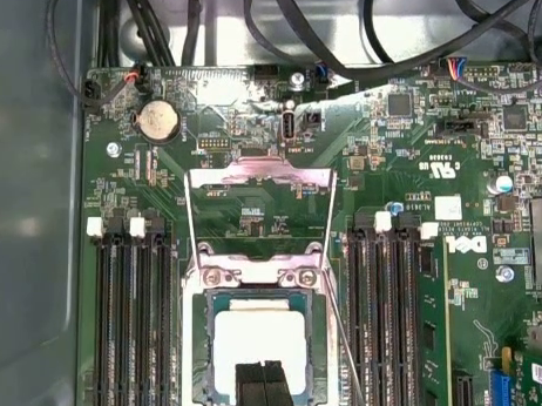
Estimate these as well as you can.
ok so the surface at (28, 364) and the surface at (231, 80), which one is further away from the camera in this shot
the surface at (231, 80)
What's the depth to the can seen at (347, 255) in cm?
I'd need a view that shows the can, and this one doesn't.
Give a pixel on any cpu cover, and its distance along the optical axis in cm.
(263, 170), 23.6 cm
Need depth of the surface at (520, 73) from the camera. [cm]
about 24.6 cm
